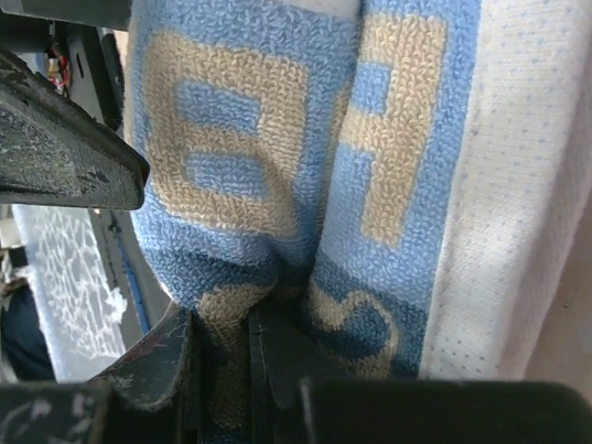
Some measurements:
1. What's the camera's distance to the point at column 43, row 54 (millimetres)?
Depth: 280mm.
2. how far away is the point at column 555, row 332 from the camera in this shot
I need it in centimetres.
It's about 9.6cm away.
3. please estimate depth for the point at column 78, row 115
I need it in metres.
Looks like 0.082m.
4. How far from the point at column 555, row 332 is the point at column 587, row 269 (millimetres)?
About 15mm, straight-line.
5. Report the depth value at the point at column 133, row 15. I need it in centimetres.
Somewhere near 8.9cm.
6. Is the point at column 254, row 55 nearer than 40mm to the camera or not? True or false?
false
